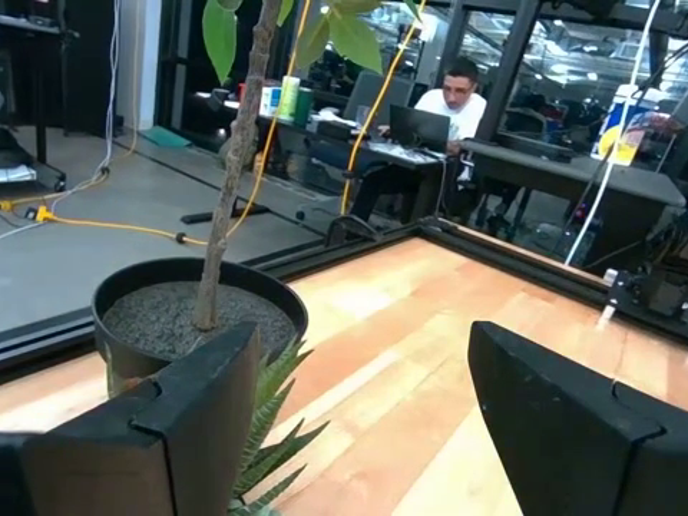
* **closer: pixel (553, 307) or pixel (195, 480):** pixel (195, 480)
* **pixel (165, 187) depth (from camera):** 276 cm
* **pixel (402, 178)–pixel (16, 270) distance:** 161 cm
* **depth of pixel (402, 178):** 213 cm
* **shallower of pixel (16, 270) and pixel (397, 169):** pixel (16, 270)
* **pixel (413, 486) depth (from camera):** 30 cm
